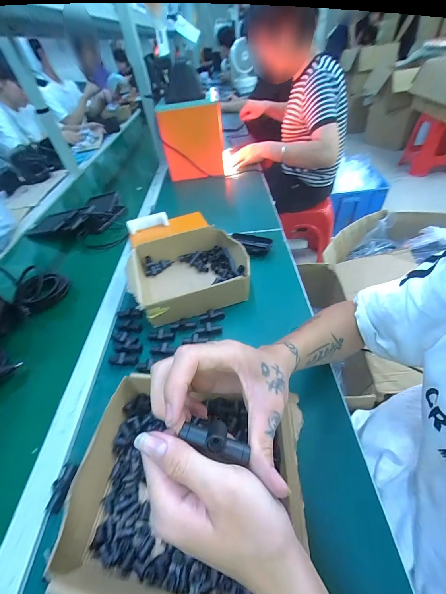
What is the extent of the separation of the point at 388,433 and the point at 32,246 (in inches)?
41.90

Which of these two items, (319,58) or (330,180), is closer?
(319,58)

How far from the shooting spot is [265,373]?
0.211 metres

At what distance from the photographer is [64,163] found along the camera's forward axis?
119.0 cm

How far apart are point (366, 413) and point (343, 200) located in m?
1.344

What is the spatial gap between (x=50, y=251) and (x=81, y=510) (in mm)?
771

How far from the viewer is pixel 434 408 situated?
0.280 meters

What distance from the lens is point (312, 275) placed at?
2.421ft

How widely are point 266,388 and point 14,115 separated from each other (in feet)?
7.344

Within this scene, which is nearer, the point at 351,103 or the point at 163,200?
the point at 163,200

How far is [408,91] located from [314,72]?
152.8 cm

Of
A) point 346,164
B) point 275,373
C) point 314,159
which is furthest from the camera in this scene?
point 346,164

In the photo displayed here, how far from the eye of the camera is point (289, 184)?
110.0 cm

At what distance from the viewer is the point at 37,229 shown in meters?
0.830

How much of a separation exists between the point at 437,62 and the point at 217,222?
2034 millimetres

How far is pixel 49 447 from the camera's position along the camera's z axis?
364 millimetres

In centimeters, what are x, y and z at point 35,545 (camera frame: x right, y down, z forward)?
(-21.5, 28.5, 29.1)

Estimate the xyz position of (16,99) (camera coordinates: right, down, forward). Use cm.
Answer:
(-127.0, -121.1, 155.4)

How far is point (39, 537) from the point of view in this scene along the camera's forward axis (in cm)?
29.5

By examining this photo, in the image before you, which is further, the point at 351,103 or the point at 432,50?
the point at 351,103

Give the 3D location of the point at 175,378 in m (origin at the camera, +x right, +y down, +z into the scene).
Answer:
(-0.031, 0.052, 0.161)

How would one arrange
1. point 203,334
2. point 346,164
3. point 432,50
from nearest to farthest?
point 203,334, point 346,164, point 432,50

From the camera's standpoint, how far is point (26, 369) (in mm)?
564
